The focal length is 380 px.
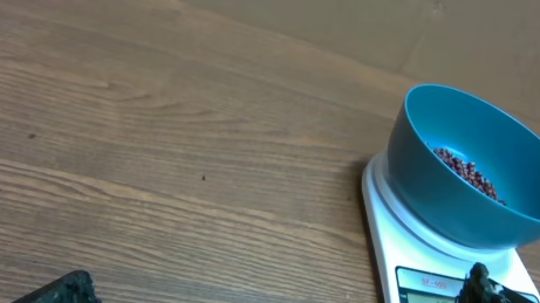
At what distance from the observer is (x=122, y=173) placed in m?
0.295

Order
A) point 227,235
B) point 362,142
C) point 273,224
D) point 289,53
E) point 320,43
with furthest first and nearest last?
point 320,43 > point 289,53 > point 362,142 > point 273,224 > point 227,235

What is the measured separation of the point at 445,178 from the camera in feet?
0.871

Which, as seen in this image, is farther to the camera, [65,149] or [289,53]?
[289,53]

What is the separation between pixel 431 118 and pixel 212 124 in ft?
0.734

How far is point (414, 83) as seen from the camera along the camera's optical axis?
0.626 metres

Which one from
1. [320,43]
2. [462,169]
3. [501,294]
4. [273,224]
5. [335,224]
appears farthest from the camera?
[320,43]

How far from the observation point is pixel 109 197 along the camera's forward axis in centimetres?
27.5

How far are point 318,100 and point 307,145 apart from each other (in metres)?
0.101

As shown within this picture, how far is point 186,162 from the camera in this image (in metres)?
0.326

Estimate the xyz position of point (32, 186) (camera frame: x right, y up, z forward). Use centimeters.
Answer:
(-16.1, -2.4, 26.1)

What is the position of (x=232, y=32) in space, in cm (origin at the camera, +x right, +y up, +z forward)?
(-5.2, 16.8, 54.0)

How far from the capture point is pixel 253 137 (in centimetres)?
38.0

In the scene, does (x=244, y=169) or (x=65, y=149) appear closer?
(x=65, y=149)

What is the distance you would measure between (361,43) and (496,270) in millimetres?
407

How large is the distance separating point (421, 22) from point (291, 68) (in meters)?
0.240

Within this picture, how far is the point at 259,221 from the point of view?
30.3 centimetres

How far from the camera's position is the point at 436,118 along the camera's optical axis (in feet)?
1.276

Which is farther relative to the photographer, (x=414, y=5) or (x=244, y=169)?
(x=414, y=5)

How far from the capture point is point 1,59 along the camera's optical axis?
0.344 meters

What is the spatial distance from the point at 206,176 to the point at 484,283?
257mm

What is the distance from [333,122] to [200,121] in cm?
16.3

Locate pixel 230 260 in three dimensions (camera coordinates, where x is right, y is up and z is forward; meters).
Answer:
(-0.028, -0.077, 0.270)
